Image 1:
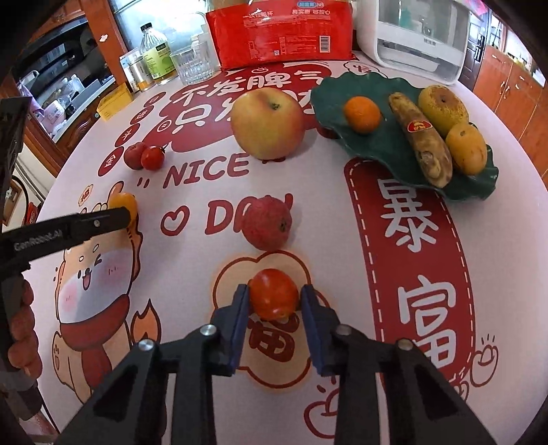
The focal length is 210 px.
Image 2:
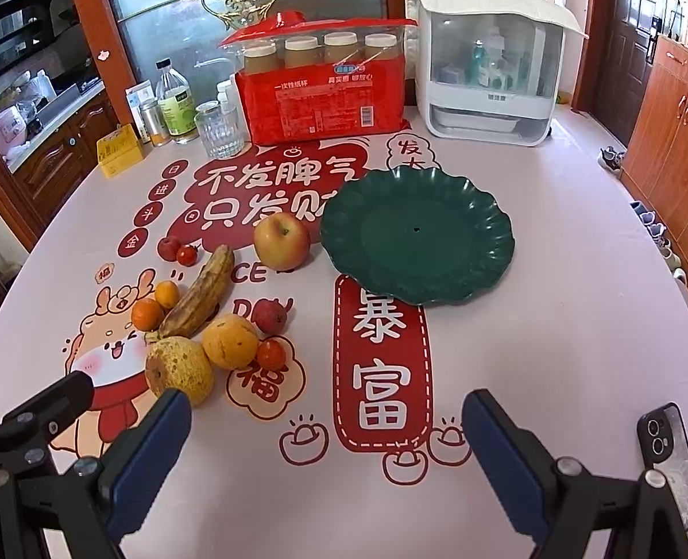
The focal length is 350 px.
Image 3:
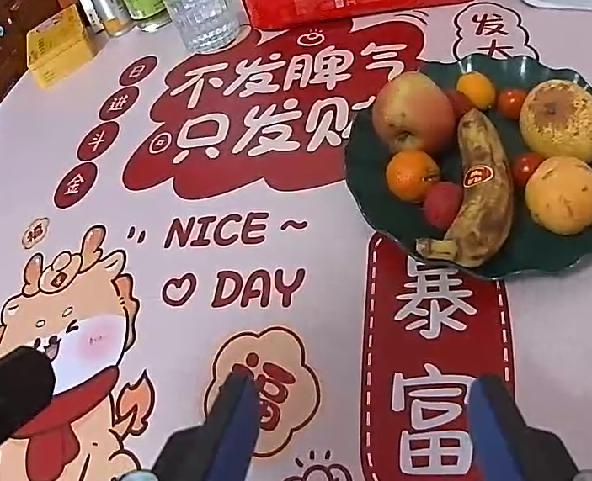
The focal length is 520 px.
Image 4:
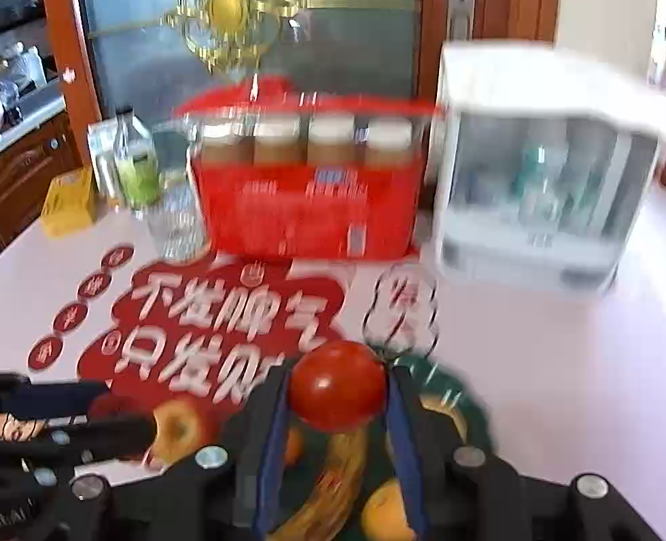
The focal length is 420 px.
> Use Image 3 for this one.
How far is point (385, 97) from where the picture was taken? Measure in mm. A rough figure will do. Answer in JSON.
{"result_mm": 375}
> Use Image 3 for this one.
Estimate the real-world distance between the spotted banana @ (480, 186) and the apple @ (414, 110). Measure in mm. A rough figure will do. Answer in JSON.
{"result_mm": 78}
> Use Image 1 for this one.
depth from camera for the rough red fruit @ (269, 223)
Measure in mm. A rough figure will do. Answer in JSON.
{"result_mm": 124}
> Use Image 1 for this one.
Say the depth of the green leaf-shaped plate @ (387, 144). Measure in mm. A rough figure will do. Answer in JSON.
{"result_mm": 169}
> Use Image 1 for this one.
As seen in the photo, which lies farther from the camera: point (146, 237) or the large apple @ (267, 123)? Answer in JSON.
{"result": "point (146, 237)"}
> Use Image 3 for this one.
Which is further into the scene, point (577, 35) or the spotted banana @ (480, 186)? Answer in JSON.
{"result": "point (577, 35)"}
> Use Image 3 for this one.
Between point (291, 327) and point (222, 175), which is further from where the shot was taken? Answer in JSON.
{"result": "point (222, 175)"}
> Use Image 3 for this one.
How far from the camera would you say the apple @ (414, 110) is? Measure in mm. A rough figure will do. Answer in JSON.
{"result_mm": 364}
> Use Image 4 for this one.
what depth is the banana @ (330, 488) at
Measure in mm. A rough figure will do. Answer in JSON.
{"result_mm": 301}
